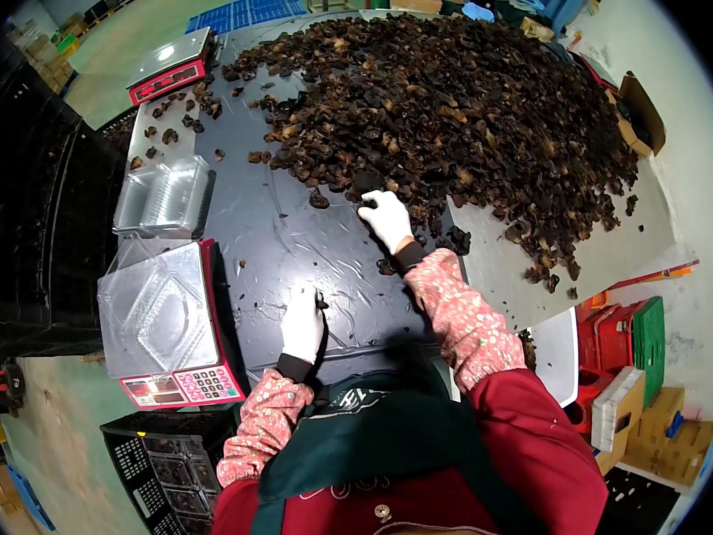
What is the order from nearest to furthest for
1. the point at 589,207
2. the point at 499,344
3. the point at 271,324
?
1. the point at 499,344
2. the point at 271,324
3. the point at 589,207

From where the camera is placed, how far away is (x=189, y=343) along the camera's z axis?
385 mm

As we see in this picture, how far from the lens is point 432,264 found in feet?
1.28

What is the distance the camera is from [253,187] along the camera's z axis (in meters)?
0.56

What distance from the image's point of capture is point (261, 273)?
52.2cm

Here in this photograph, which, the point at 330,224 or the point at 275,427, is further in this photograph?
the point at 330,224

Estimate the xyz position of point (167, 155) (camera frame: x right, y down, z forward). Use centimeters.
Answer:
(-49.3, -30.5, 55.2)

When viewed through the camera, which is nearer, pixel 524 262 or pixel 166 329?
pixel 166 329

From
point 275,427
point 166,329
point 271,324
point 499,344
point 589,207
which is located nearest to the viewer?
point 499,344

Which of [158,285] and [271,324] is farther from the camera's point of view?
[271,324]

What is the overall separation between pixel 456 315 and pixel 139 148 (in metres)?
0.89

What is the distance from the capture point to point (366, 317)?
0.52 meters

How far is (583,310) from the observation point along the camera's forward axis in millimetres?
1275

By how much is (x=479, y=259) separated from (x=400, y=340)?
0.25 m

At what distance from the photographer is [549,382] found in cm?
84.6

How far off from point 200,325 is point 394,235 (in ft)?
1.17

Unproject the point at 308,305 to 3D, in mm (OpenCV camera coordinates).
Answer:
(-81, 64, 449)

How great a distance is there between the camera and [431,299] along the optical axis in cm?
40.0

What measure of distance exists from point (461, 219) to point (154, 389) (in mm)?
761

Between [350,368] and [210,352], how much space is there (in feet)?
0.86

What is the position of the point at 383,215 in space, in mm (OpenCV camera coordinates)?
(47, -89, 461)

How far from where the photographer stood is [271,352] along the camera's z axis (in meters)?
0.50

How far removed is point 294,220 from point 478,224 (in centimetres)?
41.0
